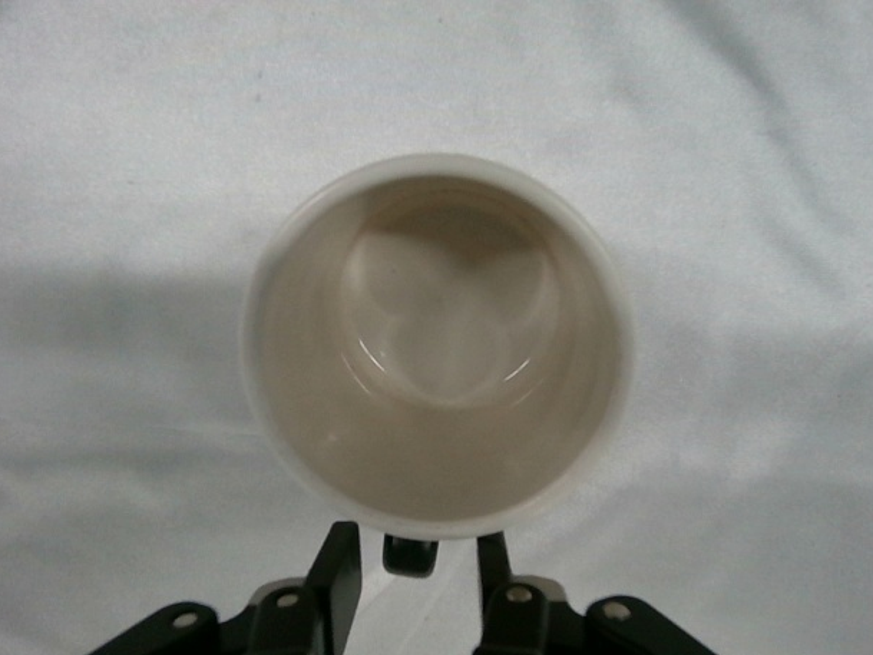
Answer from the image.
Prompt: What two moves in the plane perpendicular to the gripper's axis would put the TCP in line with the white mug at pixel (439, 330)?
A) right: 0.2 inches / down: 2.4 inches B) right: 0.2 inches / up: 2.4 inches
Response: B) right: 0.2 inches / up: 2.4 inches

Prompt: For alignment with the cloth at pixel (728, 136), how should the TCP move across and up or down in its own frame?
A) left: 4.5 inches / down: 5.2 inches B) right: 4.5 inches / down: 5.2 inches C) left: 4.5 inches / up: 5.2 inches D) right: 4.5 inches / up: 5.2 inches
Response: D) right: 4.5 inches / up: 5.2 inches

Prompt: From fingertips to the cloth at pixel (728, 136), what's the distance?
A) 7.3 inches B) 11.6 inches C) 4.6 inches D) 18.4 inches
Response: A) 7.3 inches

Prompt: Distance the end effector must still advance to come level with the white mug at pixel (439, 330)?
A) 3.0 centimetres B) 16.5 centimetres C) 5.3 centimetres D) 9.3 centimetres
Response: C) 5.3 centimetres

